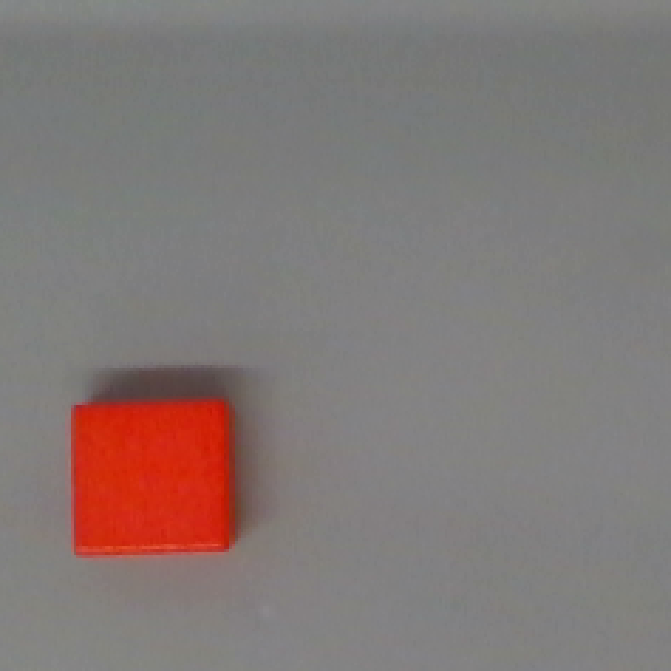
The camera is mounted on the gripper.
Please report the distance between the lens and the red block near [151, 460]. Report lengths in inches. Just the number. 19.6
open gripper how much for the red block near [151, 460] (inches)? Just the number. 1.8
